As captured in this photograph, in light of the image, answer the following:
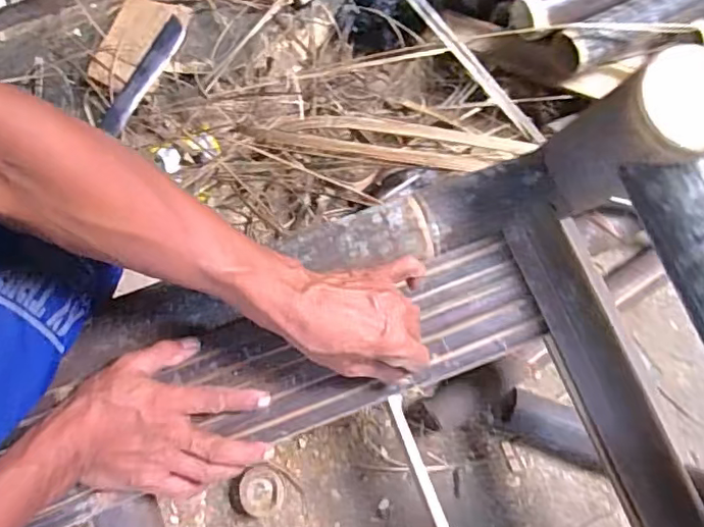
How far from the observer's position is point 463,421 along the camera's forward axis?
0.840 metres

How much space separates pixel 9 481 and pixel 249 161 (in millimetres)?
519

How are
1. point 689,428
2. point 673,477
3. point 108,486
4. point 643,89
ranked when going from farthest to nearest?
point 689,428, point 673,477, point 108,486, point 643,89

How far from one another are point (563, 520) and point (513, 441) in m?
0.116

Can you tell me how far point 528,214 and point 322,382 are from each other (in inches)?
9.69

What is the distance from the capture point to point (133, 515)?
0.512 m

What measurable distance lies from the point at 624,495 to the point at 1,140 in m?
0.575

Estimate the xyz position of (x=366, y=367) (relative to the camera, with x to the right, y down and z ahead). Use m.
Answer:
(0.010, 0.081, 0.472)

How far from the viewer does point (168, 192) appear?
0.389 meters

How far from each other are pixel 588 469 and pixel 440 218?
0.511 meters

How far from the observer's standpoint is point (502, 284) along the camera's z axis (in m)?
0.562

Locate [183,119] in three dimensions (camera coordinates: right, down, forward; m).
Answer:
(-0.261, -0.222, 0.850)

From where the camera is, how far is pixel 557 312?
1.842 feet

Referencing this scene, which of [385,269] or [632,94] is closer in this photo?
[632,94]

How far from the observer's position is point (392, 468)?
33.16 inches

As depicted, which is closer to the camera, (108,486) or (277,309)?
(277,309)

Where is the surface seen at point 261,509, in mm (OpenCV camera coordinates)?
(-126, 330, 807)

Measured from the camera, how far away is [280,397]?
0.519 metres

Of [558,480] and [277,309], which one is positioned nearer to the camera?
[277,309]

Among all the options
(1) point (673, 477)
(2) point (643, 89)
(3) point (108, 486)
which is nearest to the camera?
(2) point (643, 89)

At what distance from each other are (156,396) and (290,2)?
0.673 m

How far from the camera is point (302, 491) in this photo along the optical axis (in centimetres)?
84.0

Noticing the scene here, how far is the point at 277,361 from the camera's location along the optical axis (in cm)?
52.0
